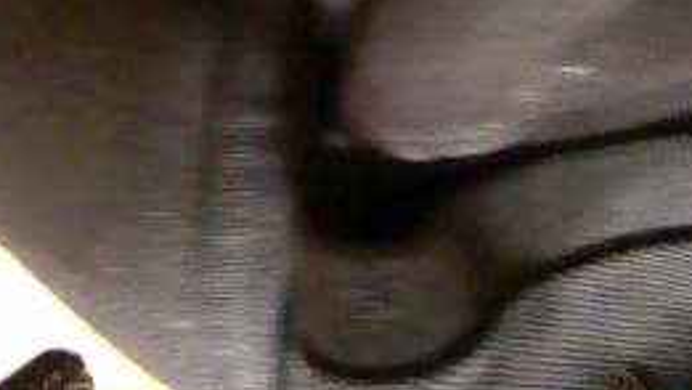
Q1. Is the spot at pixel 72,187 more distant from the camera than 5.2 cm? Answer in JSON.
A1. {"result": true}

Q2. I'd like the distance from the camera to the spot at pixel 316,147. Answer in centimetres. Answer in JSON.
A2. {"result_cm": 10}

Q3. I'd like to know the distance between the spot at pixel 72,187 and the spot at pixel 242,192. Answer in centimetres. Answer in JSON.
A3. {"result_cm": 2}

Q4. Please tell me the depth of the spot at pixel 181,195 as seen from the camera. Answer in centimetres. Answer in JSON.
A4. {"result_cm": 11}

